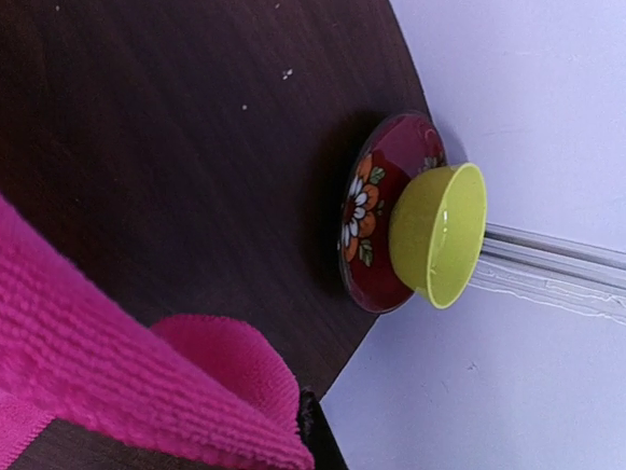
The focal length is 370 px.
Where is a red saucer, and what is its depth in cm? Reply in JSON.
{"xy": [404, 148], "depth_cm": 26.1}
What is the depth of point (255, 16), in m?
0.17
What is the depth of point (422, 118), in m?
0.26
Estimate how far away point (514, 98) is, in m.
0.24
